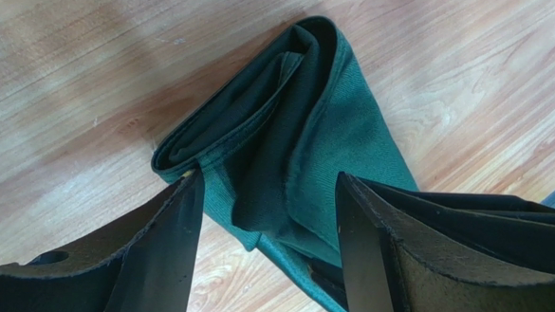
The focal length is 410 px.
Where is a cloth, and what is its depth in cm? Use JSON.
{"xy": [286, 129], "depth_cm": 16.3}
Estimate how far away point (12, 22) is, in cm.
12.1
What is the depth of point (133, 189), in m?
0.165
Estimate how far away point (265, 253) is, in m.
0.215
